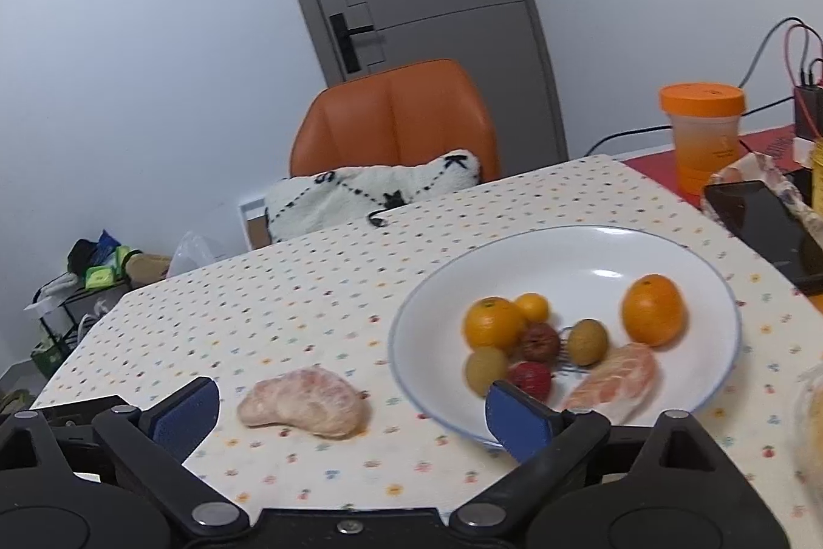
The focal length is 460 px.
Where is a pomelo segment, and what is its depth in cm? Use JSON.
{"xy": [304, 411], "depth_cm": 27.0}
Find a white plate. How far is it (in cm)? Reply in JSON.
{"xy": [611, 247], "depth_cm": 28.4}
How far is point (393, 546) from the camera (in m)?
0.05
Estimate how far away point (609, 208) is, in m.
0.40
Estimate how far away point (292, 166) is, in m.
1.02
